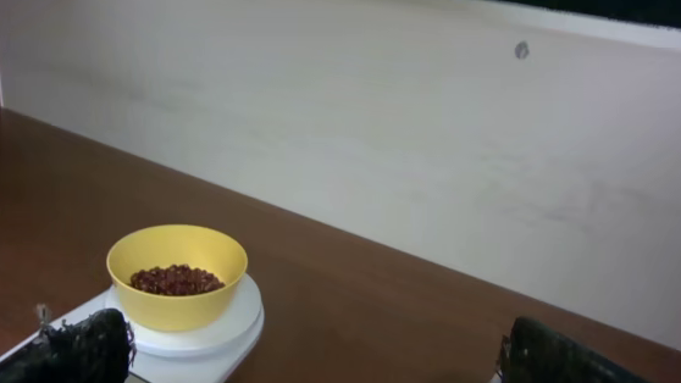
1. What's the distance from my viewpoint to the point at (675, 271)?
Around 54.2 cm.
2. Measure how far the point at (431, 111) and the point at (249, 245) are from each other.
Around 32.9 cm.
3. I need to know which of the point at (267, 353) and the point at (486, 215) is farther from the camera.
The point at (486, 215).
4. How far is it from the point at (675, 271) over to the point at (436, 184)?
Around 32.6 cm.
